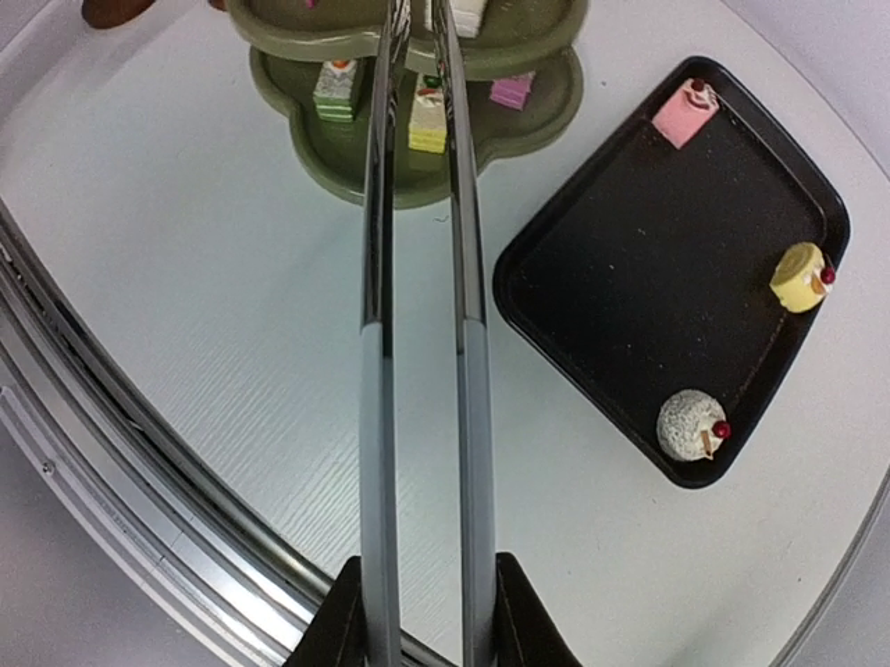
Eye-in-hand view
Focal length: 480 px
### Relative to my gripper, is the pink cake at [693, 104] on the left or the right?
right

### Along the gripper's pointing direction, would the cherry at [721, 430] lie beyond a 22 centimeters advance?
no

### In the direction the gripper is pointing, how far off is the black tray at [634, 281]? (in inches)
10.5 inches

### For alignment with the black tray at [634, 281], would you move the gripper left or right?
right

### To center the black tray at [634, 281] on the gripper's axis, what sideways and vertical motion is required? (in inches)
right by 6.2 inches, then down by 1.1 inches

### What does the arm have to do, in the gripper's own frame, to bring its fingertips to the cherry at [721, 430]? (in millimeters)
right by 208 millimeters, then down by 106 millimeters, then forward by 173 millimeters

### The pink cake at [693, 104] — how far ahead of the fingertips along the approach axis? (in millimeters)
297 millimeters

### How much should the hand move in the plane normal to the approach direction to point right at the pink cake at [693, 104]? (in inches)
right by 8.2 inches, then up by 4.4 inches

